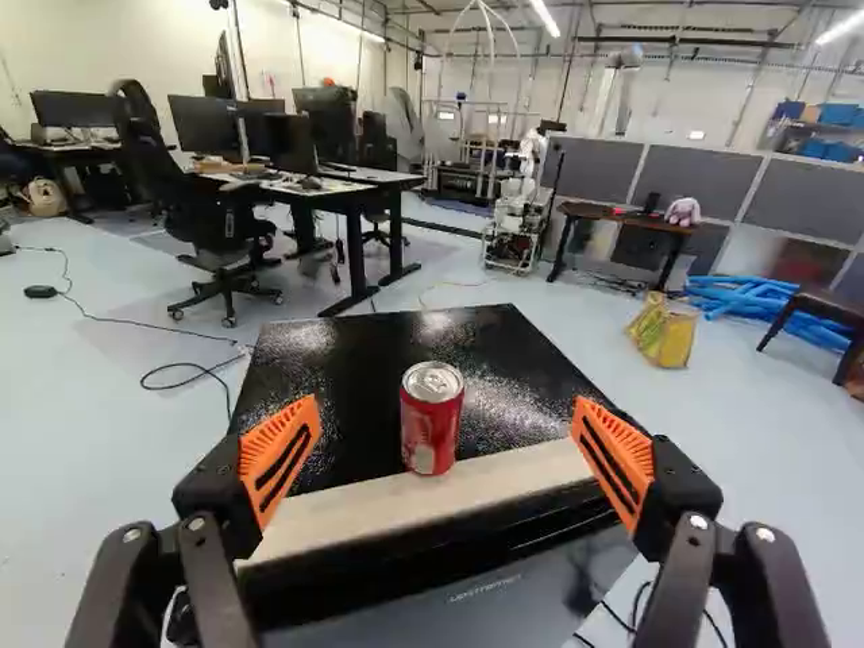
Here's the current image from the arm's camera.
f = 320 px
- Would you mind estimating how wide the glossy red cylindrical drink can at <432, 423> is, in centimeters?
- 5.3 cm.
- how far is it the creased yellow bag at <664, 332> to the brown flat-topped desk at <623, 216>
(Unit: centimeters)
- 119.9 cm.
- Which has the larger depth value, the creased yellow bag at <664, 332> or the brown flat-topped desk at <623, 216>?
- The brown flat-topped desk.
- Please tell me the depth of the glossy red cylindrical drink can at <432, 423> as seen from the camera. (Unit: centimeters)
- 28.0 cm.
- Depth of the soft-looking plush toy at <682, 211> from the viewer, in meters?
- 2.444 m.
